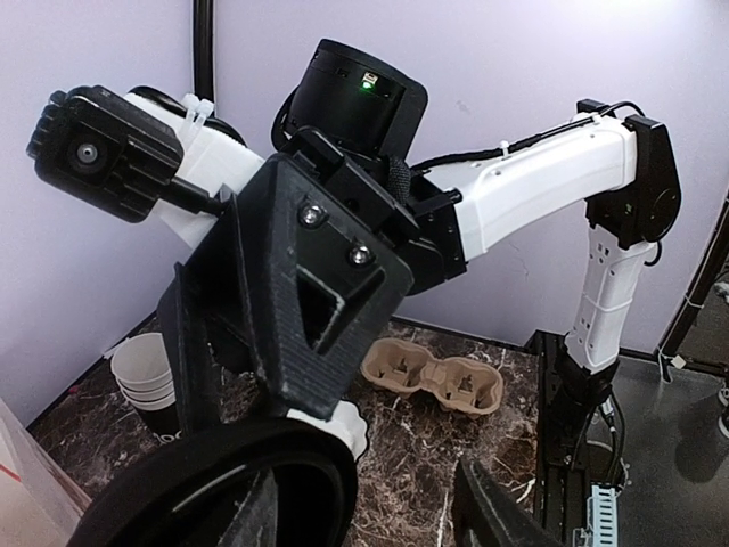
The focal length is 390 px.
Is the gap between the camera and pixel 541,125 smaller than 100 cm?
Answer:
yep
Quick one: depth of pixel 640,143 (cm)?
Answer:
24.3 cm from the camera.
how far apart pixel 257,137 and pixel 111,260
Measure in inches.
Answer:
Somewhere around 14.6 in.
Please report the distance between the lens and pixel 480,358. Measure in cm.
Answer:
The depth is 64.9 cm.
